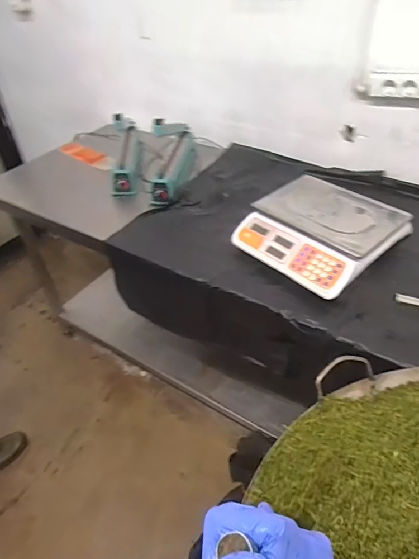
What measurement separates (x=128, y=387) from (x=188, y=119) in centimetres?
117.2

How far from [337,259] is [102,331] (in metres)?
1.259

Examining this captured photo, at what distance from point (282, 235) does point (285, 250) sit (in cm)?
4.2

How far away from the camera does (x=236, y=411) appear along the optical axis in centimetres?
152.8

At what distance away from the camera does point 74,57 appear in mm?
1889

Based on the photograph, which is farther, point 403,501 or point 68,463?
point 68,463

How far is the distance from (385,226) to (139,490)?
1.209 meters

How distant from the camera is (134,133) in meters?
1.546

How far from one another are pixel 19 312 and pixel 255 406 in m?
1.402

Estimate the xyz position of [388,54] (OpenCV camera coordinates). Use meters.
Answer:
(0.503, -0.632, 1.106)

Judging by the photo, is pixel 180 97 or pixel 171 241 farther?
pixel 180 97

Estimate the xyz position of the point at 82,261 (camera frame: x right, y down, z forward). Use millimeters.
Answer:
(-823, -118, 2550)

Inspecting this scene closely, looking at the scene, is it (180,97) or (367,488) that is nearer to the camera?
(367,488)

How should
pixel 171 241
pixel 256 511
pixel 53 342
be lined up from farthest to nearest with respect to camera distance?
pixel 53 342 > pixel 171 241 > pixel 256 511

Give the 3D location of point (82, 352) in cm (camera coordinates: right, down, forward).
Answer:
(-63.3, 36.3, 196.1)

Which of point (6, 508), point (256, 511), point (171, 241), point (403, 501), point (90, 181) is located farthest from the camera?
point (90, 181)

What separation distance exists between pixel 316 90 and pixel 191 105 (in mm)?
503

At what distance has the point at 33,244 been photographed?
1.805 m

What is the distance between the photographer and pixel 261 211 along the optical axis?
40.63 inches

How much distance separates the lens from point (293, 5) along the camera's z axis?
1.196 m

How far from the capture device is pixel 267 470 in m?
0.604

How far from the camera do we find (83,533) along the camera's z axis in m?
1.317

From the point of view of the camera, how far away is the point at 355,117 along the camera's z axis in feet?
4.127
